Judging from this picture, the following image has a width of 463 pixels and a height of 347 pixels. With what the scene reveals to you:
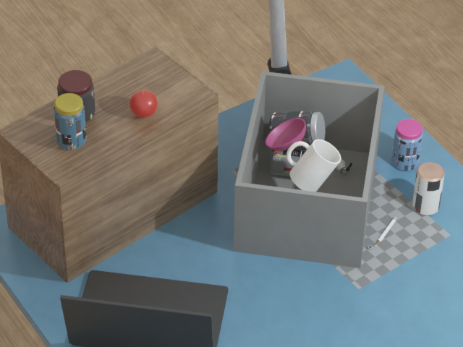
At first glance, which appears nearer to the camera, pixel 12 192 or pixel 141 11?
pixel 12 192

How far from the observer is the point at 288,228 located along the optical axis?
374.8 cm

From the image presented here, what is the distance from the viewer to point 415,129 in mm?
3967

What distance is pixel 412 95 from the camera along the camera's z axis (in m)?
5.497

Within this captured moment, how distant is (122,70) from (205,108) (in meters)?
0.226

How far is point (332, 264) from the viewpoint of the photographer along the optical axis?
12.496ft

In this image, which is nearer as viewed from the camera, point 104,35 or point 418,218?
point 418,218

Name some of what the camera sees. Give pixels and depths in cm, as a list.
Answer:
- mug [313,164]: 376.7 cm
- jar [69,121]: 355.3 cm

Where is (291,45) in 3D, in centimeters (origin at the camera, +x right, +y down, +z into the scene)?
(20.8, -44.7, 567.7)

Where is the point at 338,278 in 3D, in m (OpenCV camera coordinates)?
(0.247, 0.244, 3.778)

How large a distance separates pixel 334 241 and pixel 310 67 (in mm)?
1912

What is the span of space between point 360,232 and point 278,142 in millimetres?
319

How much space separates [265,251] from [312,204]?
0.665 feet

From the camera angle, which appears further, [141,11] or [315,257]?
[141,11]

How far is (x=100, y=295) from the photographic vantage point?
3.716 m

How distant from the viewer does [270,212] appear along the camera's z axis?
12.211 feet

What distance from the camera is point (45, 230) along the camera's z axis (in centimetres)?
370.9

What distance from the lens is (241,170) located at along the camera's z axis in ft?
12.191
